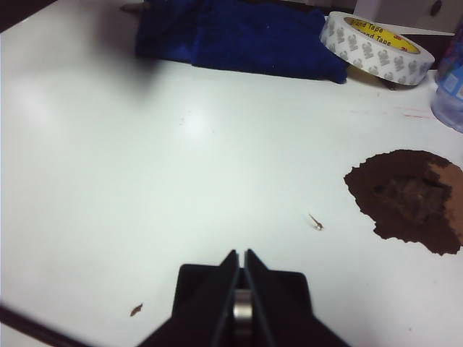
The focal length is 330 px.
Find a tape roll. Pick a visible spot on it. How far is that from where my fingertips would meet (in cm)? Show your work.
Where the fingertips would meet: at (204, 300), depth ≈ 9.6 cm
Tape roll: at (376, 47), depth ≈ 29.9 cm
Ahead = object depth − fingertip depth = 29.9 − 9.6 = 20.3 cm
Right of the fingertips ≈ 13.6 cm
Down from the fingertips ≈ -15.1 cm
Distance = √(ahead² + right² + down²) = √(20.3² + 13.6² + (-15.1)²) = 28.7 cm
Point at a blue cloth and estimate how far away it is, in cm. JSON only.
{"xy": [246, 36], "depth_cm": 33.5}
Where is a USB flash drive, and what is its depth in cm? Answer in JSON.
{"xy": [242, 312], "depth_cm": 7.2}
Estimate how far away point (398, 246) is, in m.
0.18
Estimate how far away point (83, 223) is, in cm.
16.2
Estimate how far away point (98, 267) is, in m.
0.15
